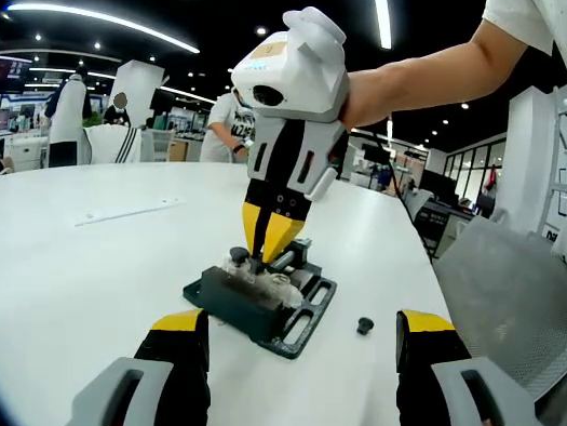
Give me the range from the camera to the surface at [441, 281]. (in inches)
14.4 inches
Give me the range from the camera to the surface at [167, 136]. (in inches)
113.3 inches
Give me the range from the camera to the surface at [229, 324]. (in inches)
8.0 inches
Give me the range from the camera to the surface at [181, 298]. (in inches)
8.7 inches
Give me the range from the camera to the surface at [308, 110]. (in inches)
6.2 inches
